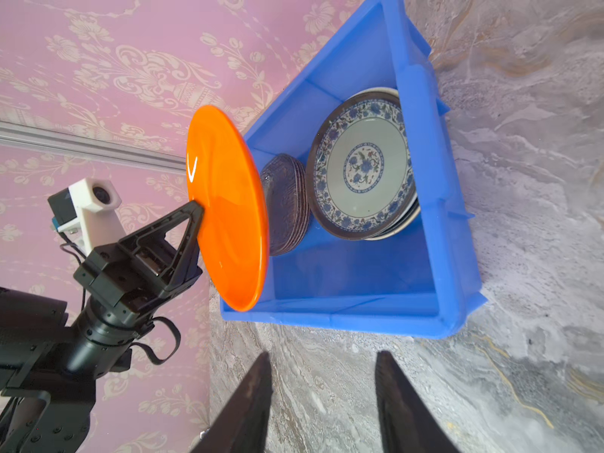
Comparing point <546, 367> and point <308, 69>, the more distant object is point <308, 69>.
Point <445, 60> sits 241 millimeters from the camera.
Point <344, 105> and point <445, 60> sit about 109 millimeters from each other.
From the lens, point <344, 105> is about 291 millimeters away.
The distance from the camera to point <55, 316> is 262 millimeters.
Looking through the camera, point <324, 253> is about 364 millimeters away.
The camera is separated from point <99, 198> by 277 millimeters.
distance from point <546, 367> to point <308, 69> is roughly 312 millimeters
